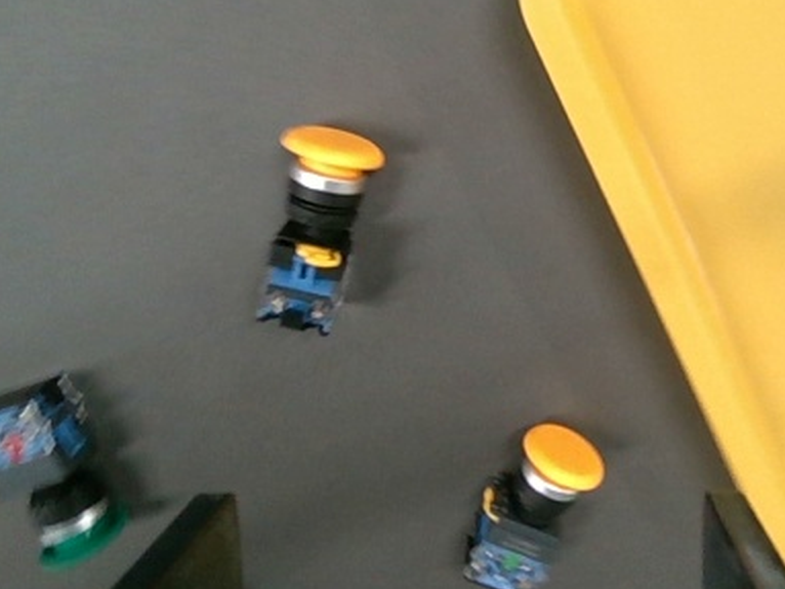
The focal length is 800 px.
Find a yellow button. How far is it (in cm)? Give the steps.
Pixel: (558, 452)
Edges: (524, 438), (603, 477)
Apparent size = √((603 − 524)² + (477 − 438)²) = 88 px
True size ≈ 3.9 cm
Distance = focal length × true size / apparent size = 800 × 3.9 / 88 = 35.5 cm
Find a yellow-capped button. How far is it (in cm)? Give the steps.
Pixel: (341, 154)
Edges: (281, 139), (382, 164)
Apparent size = √((382 − 281)² + (164 − 139)²) = 104 px
True size ≈ 4.0 cm
Distance = focal length × true size / apparent size = 800 × 4.0 / 104 = 30.8 cm
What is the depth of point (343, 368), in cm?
36.4
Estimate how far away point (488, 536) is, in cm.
36.5
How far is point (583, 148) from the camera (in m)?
0.337
